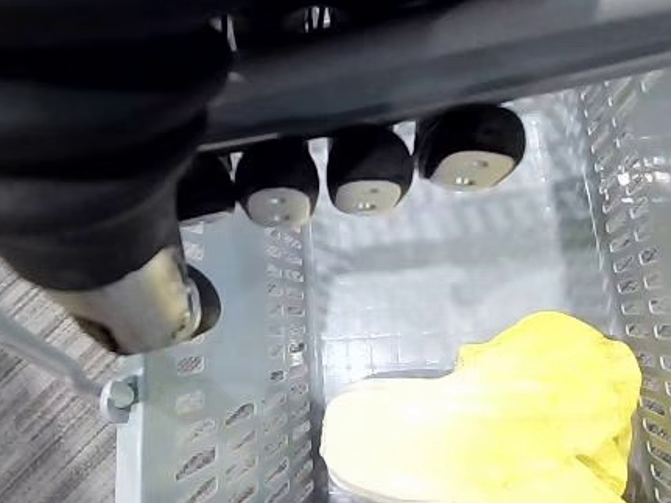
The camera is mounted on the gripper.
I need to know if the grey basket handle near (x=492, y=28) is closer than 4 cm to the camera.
no
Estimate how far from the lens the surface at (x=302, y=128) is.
about 8.6 cm
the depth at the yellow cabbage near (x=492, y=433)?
about 28.3 cm
